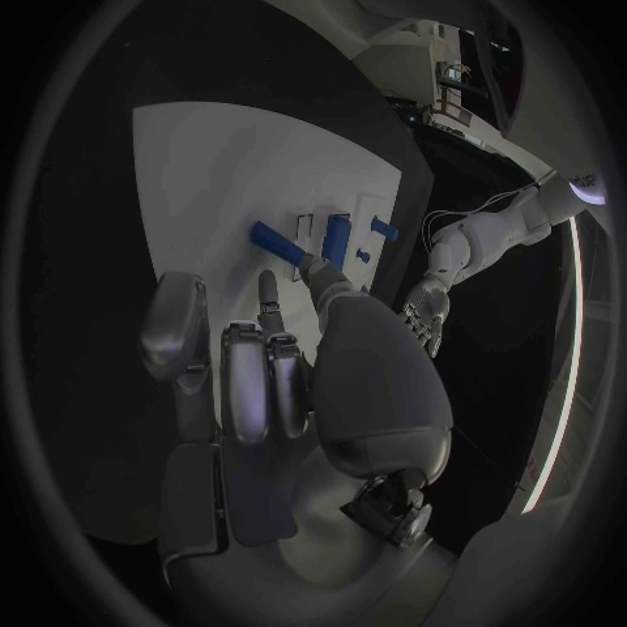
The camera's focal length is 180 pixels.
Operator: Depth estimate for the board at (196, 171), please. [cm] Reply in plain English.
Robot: It's roughly 8.6 centimetres from the lens.
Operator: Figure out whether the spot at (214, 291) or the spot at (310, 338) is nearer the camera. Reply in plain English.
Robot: The spot at (214, 291) is the nearer one.
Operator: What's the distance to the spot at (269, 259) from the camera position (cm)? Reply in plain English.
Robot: The spot at (269, 259) sits about 16.5 centimetres away.
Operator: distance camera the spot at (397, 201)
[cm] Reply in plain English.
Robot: Close to 32.6 centimetres.
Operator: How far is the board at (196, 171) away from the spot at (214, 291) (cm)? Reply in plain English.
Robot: It comes to 7.8 centimetres.
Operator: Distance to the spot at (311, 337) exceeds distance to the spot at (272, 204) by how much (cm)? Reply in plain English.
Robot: 15.0 centimetres, approximately.
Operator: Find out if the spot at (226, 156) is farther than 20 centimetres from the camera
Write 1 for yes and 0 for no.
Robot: 0
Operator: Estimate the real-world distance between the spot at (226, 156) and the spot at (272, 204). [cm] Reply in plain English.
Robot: I get 5.3 centimetres.
